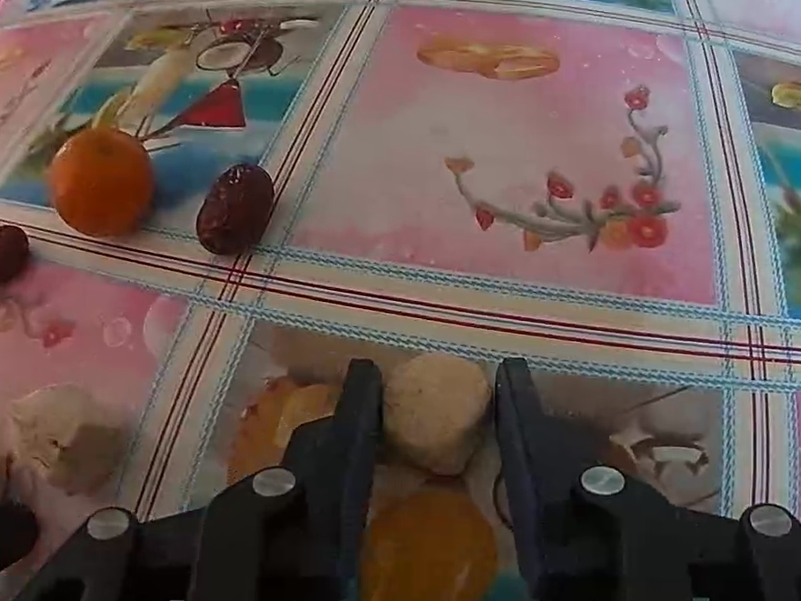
* **length of the small dark brown fruit near (234, 216):** 2.8 centimetres
* **distance camera to the small dark brown fruit near (234, 216):** 14.9 centimetres
